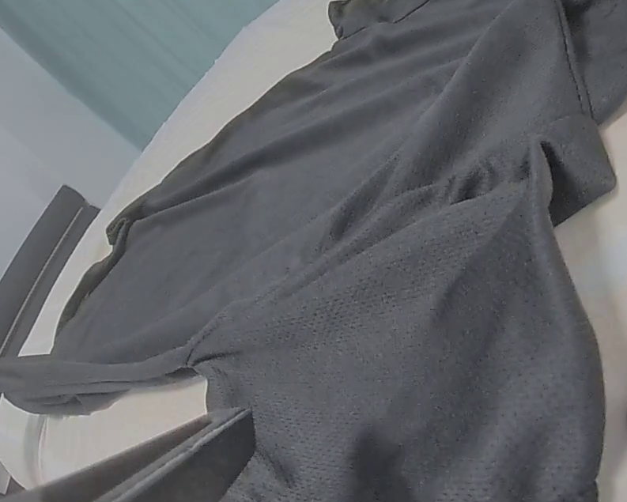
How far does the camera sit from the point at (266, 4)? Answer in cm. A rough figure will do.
About 165 cm
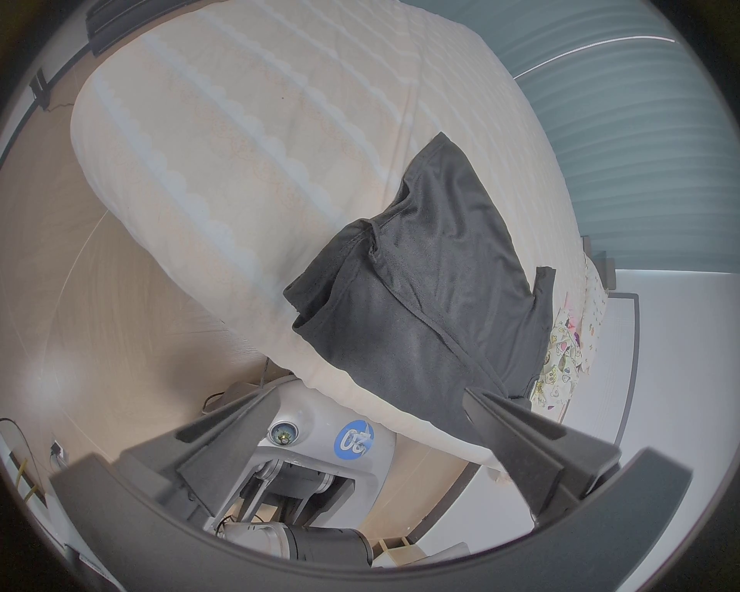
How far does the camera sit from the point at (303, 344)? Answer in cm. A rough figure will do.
About 16 cm
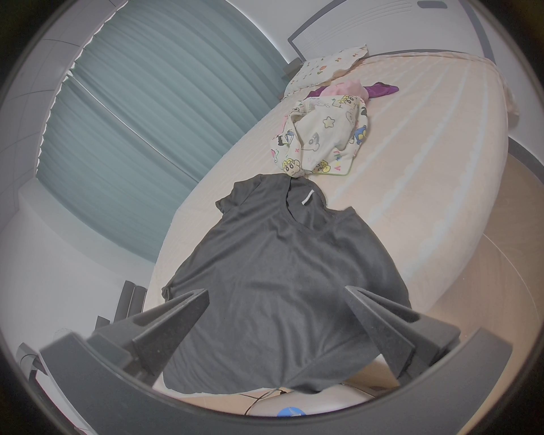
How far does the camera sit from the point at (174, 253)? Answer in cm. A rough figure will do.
About 63 cm
